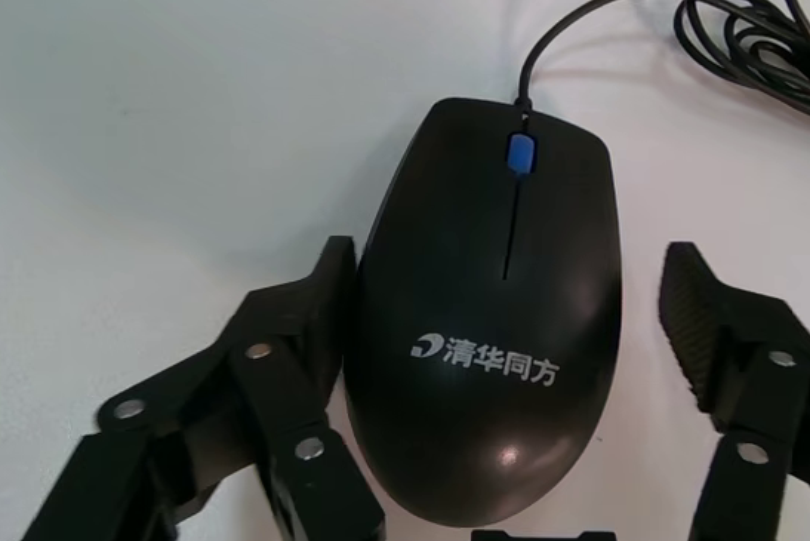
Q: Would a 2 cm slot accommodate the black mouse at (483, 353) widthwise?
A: no
